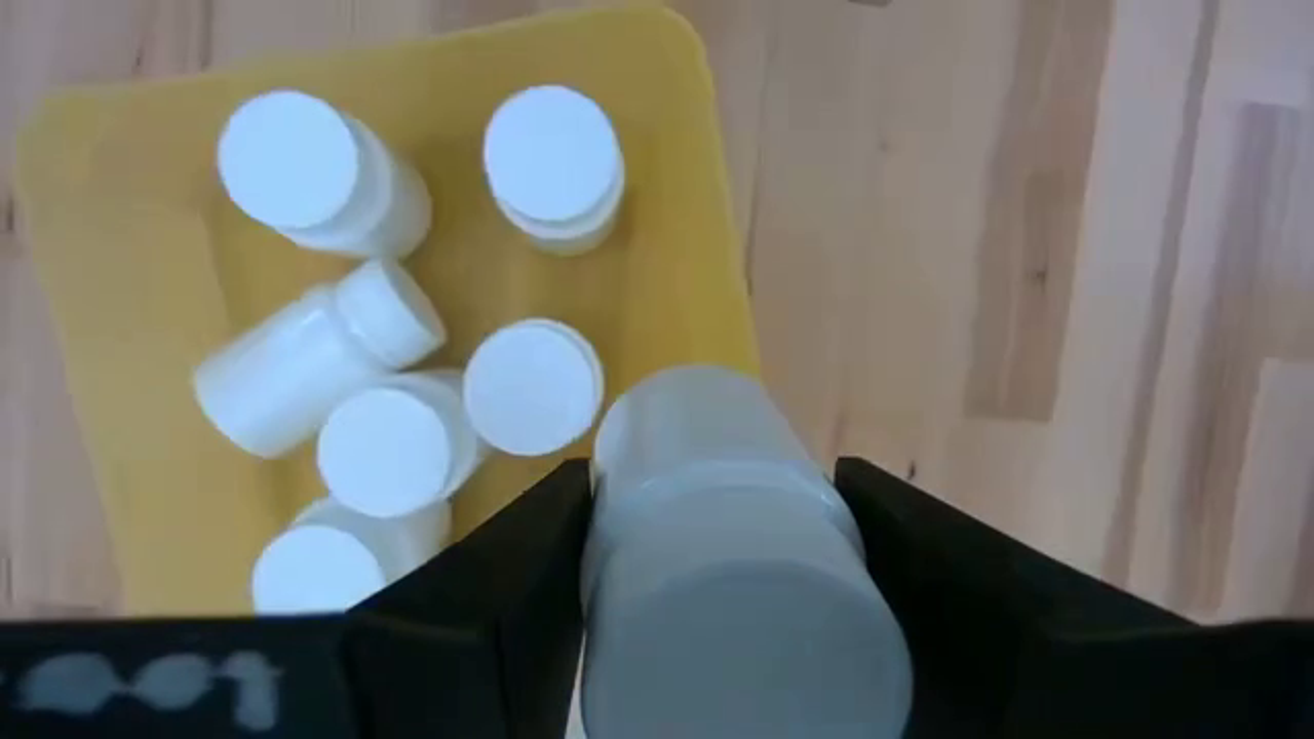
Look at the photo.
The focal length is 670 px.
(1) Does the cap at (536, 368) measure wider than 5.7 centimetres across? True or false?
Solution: false
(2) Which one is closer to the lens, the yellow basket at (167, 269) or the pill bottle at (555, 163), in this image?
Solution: the pill bottle
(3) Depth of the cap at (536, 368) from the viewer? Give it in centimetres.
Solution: 18 centimetres
